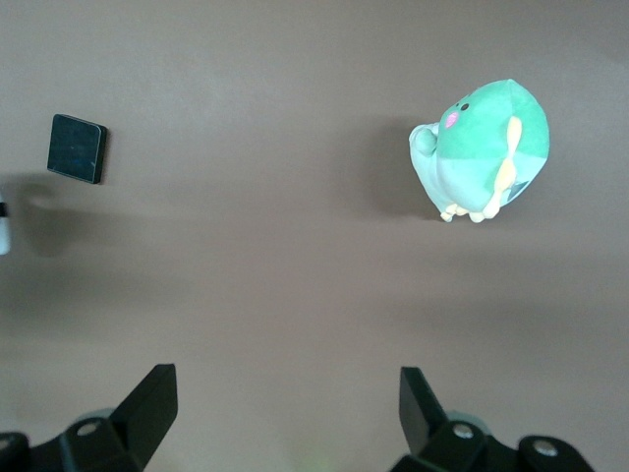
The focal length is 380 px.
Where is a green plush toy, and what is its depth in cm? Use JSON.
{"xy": [477, 157], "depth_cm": 35.2}
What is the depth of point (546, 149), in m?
0.353
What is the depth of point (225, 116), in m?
0.531
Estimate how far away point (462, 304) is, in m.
0.554
